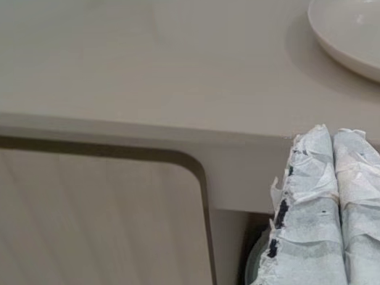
Input: Taking depth into account, what's the distance between the cabinet door at pixel [8, 269] and the spot at [5, 246]?
a: 2.5 cm b: 12.3 cm c: 7.2 cm d: 4.3 cm
Output: d
Input: I'd like the distance from the camera to the cabinet door at pixel [8, 269].
a: 32.8 cm b: 53.1 cm c: 12.5 cm d: 20.2 cm
Output: b
Input: Tell me: the spot at [323, 41] or the spot at [45, 221], which is nearer the camera?
a: the spot at [323, 41] b: the spot at [45, 221]
Output: a
